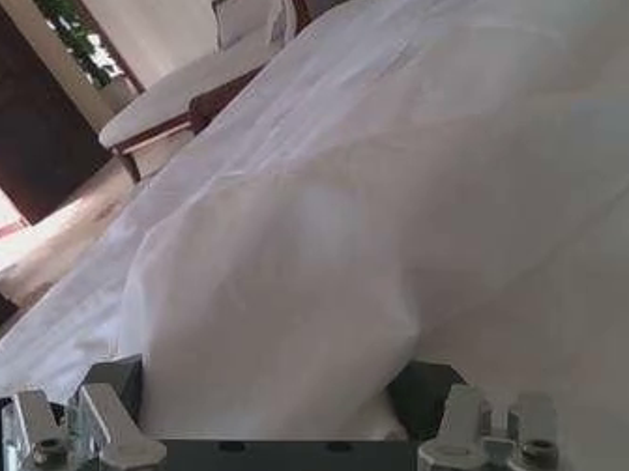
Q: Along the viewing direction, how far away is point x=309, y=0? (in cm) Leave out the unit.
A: 316.6
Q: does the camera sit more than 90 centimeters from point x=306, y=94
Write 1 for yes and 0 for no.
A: 1
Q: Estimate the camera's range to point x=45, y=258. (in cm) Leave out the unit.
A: 404.3
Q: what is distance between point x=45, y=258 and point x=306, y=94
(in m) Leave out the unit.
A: 3.171
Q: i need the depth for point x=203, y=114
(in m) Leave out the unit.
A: 2.104
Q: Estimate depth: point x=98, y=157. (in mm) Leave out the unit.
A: 5444
